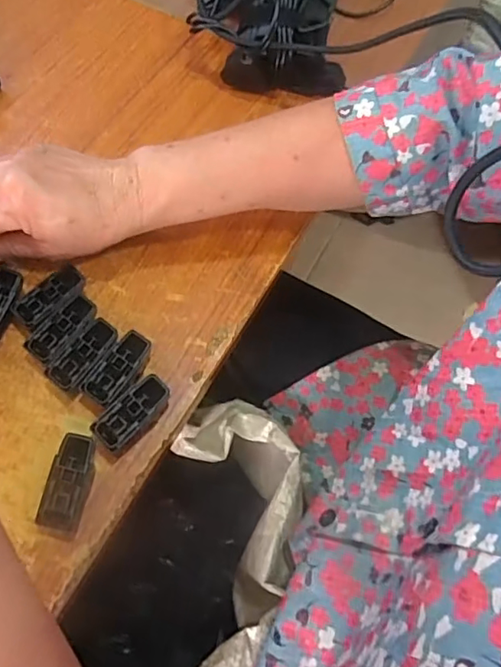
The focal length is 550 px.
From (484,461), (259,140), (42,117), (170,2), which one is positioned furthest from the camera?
(170,2)

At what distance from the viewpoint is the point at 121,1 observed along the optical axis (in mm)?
489

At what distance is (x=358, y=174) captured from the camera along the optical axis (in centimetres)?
33.2

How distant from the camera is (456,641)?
233mm

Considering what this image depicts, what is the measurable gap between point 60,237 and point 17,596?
7.55 inches

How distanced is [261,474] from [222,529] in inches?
3.39

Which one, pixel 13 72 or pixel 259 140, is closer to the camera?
pixel 259 140

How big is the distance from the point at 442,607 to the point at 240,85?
38.7 cm

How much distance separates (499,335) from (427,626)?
0.138m

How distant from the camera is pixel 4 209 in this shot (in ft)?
1.007

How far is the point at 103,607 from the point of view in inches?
19.93

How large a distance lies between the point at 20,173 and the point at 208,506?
0.371 m

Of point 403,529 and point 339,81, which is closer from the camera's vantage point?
point 403,529

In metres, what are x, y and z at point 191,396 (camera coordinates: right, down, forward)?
(-0.040, 0.038, 0.358)

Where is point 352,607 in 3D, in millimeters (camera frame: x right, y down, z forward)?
(55, 154, 353)

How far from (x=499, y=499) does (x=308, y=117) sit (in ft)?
0.750

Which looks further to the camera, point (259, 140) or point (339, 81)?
point (339, 81)

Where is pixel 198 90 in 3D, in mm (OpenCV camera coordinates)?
(-46, -214, 451)

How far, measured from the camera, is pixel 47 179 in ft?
1.013

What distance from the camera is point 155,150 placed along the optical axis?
33.9 centimetres

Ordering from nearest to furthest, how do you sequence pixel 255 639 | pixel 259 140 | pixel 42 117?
1. pixel 259 140
2. pixel 255 639
3. pixel 42 117

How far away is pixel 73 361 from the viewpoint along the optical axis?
1.104 feet

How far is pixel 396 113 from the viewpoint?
1.037 ft
